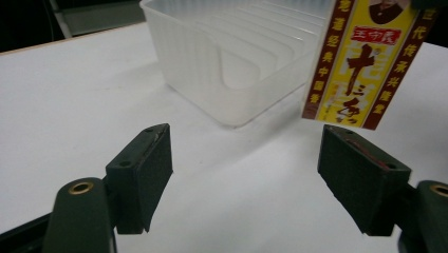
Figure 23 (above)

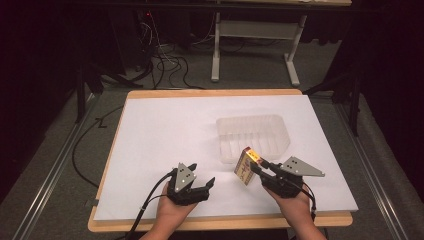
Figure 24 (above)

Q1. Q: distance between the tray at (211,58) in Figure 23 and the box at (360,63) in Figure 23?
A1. 10.8 cm

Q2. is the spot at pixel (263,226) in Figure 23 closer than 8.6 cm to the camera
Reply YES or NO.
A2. NO

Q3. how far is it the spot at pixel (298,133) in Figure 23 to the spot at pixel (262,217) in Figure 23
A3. 9.8 cm

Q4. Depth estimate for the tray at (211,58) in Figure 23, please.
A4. 17.9 cm

